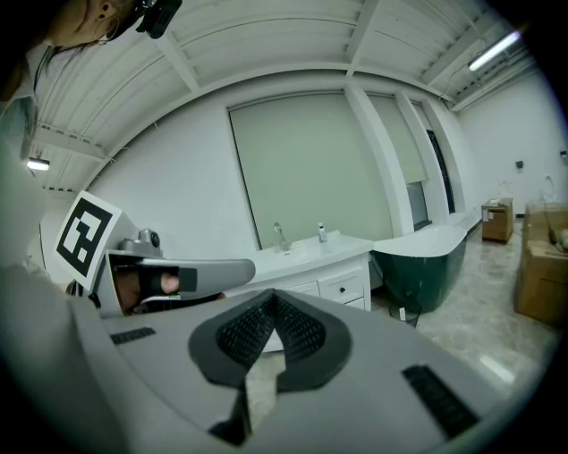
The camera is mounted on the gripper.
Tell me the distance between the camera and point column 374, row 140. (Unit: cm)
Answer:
120.8 cm.
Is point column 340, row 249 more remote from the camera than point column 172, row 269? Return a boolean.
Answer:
True
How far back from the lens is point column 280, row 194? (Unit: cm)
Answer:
130.2 cm.
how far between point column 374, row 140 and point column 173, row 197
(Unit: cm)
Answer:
226.6 cm.
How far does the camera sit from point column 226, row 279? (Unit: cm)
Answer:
10.5 cm.
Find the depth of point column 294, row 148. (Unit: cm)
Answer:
128.5 cm.
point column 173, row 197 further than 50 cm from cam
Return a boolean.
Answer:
True
